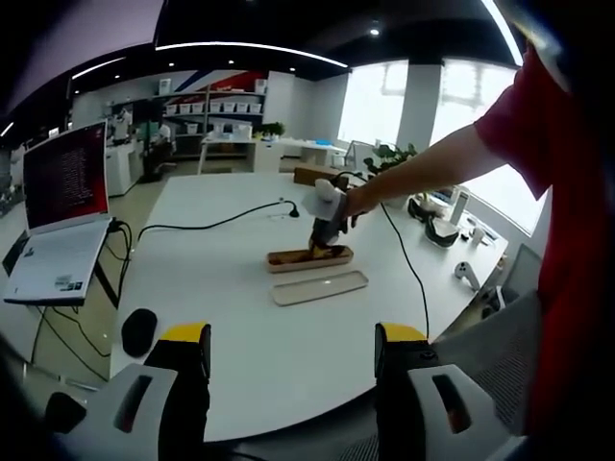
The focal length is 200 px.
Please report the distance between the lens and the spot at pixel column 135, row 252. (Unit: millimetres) 423 millimetres.
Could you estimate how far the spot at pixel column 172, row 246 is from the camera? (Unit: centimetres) 47.9 centimetres.
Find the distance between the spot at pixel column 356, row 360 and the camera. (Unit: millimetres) 294 millimetres.
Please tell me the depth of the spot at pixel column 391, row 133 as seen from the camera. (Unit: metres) 2.927 metres.
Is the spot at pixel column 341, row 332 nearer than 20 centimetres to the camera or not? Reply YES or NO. NO.
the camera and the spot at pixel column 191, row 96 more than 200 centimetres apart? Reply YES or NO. YES.
